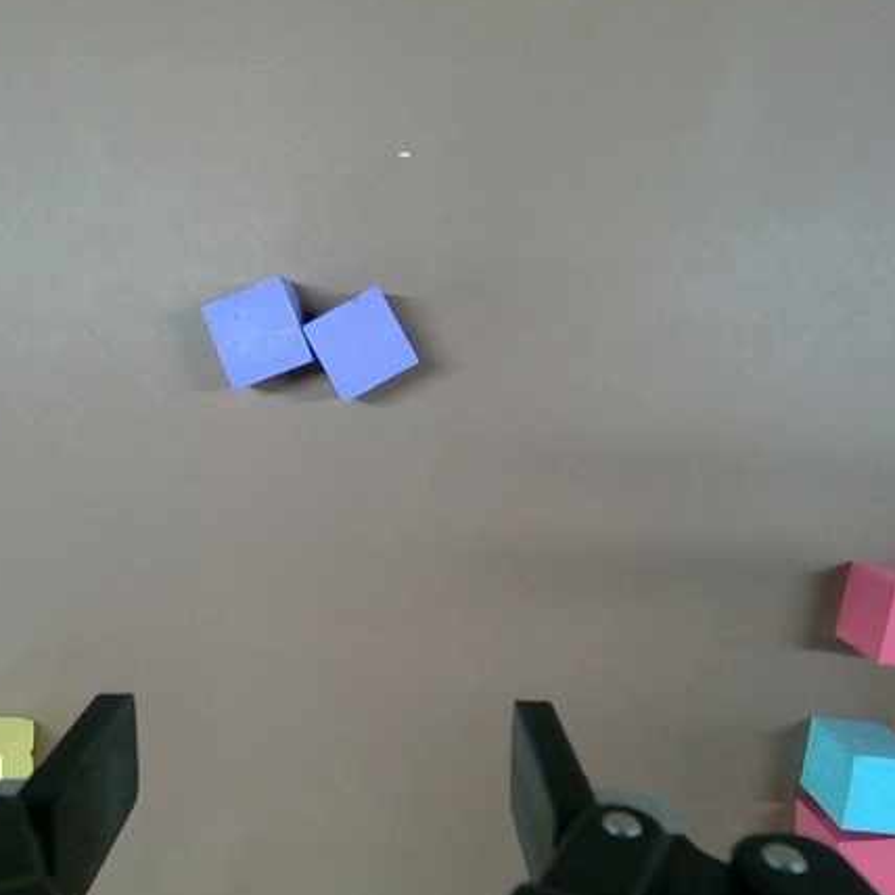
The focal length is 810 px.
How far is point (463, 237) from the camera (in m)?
0.60
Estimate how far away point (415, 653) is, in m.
0.64
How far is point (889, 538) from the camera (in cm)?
62.5
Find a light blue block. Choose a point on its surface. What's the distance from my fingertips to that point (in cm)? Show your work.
Where the fingertips would meet: at (323, 756), depth: about 16.4 cm
Light blue block: at (866, 776), depth: about 58.6 cm
Forward = object depth - fingertip depth = 58.6 - 16.4 = 42.2 cm
Right of the fingertips: about 37.0 cm
Down from the fingertips: about 17.6 cm
Distance = sqrt(forward^2 + right^2 + down^2) = sqrt(42.2^2 + 37.0^2 + 17.6^2) = 58.8 cm
